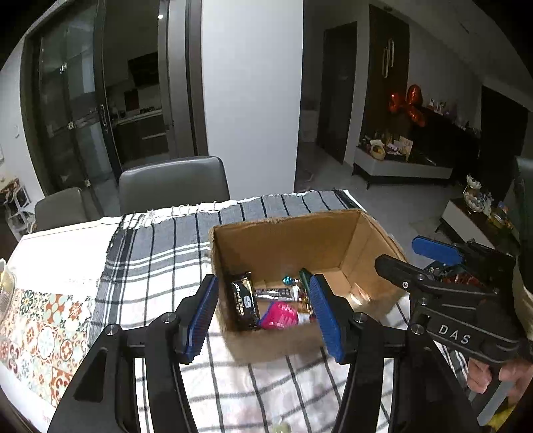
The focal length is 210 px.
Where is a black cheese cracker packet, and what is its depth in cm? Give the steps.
Position in the image: (249, 317)
Edge pixels: (234, 304), (255, 299)
Apparent size = sqrt((255 - 234)^2 + (304 - 299)^2) = 22 px
True size: about 3.3 cm
Depth = focal length * true size / apparent size = 210 * 3.3 / 22 = 31.5 cm
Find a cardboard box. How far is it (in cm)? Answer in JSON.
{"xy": [337, 244], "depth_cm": 33.3}
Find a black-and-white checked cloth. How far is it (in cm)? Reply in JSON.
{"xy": [156, 265], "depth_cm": 39.6}
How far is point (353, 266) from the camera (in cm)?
33.7
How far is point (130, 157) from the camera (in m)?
2.703
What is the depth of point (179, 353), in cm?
6.2
